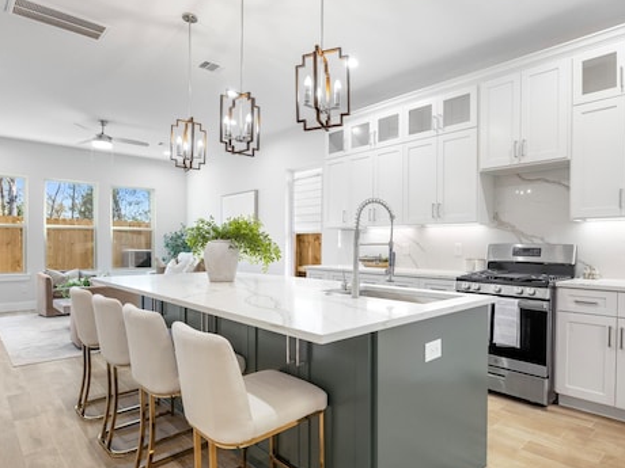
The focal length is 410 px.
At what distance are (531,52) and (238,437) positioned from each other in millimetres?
3984

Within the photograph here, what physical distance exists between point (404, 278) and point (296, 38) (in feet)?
7.89

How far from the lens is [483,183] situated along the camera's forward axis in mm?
3787

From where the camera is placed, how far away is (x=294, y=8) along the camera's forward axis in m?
3.22

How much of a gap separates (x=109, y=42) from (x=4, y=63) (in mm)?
1325

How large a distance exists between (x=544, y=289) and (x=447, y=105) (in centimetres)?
202

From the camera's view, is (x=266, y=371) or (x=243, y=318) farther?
(x=266, y=371)

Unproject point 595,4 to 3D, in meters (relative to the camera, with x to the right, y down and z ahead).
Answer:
(2.09, -1.69, 2.96)

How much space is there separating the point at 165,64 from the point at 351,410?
395 centimetres

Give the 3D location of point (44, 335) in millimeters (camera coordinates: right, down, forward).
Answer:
(-3401, 1313, 5535)

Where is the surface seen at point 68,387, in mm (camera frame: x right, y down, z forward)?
(-2059, 1313, 3652)

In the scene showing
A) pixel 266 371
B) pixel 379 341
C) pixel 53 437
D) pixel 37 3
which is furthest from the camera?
pixel 37 3

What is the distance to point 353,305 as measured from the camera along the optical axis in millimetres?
1845

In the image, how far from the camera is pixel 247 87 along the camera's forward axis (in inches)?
191

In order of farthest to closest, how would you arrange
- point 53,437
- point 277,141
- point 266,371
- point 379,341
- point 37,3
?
point 277,141 > point 37,3 > point 53,437 > point 266,371 > point 379,341

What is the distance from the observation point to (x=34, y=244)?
7694mm

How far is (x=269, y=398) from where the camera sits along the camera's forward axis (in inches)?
64.9

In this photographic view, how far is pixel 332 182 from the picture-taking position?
17.1 ft

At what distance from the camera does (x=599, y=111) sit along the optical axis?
2.96 metres

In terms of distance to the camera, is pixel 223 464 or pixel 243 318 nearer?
pixel 243 318

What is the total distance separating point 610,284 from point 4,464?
3.94 meters

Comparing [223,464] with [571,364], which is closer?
[223,464]

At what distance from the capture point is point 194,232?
9.61ft
